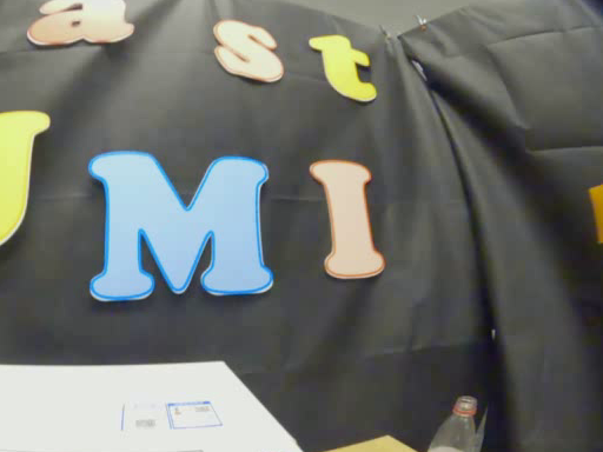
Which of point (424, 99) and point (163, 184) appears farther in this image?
point (424, 99)

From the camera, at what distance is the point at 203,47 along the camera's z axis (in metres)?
0.822

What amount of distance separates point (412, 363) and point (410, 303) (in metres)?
0.160

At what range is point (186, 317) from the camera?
2.168 feet

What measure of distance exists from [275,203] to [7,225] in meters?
0.538

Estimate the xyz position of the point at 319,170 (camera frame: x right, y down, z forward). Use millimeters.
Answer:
(49, -150, 896)

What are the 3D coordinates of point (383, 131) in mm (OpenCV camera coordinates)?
(256, -315, 1069)

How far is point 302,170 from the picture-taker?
87.8 centimetres

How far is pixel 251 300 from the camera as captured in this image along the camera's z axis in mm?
732

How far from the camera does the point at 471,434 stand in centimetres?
41.3

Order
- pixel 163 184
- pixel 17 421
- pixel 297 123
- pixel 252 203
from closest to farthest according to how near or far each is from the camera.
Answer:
pixel 17 421
pixel 163 184
pixel 252 203
pixel 297 123

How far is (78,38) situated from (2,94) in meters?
0.246

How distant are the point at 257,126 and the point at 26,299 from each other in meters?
0.640

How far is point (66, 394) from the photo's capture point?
303 mm

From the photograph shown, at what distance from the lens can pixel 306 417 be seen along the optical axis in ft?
2.330

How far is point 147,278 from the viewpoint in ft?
2.065

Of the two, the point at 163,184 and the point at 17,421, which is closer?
the point at 17,421

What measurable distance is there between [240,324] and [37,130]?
1.952 feet

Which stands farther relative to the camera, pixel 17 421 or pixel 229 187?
pixel 229 187

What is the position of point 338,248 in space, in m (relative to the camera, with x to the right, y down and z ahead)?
(0.084, 0.055, 0.848)

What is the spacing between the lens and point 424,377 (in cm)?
83.7

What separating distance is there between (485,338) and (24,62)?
1361 millimetres

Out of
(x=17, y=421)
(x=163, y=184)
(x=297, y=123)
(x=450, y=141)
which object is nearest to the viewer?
(x=17, y=421)
